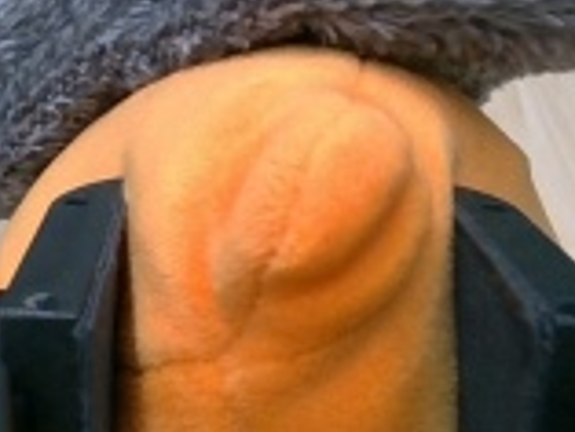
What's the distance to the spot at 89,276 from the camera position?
It's 7.4 cm away.
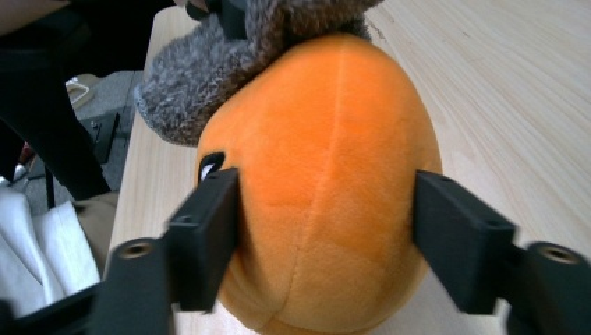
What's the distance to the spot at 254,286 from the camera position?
It's 8.4 cm away.
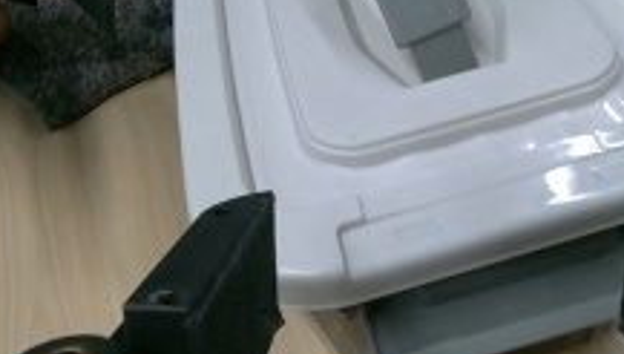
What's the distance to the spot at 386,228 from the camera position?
It's 15.5 cm away.
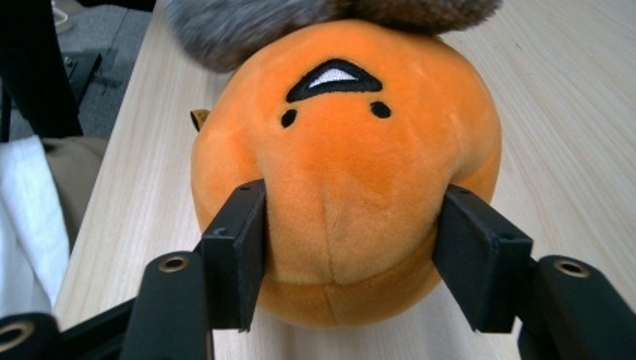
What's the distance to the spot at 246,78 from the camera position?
It's 9.8 cm away.
